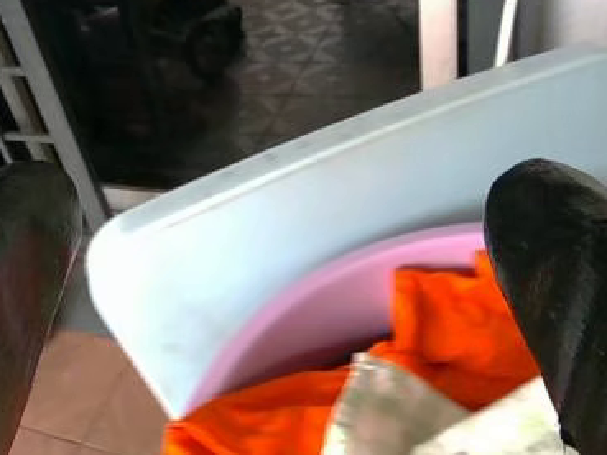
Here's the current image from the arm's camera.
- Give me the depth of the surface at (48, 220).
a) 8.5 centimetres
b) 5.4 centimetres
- a
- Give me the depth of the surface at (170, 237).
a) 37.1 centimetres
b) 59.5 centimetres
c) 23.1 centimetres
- a
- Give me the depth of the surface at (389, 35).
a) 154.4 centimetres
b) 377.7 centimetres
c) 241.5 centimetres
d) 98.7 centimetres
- d
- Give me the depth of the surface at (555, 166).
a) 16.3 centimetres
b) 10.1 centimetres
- b
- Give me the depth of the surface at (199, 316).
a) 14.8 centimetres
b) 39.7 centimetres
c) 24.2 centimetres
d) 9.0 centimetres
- b
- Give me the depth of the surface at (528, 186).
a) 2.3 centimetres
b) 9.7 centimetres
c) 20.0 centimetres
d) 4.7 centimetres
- b
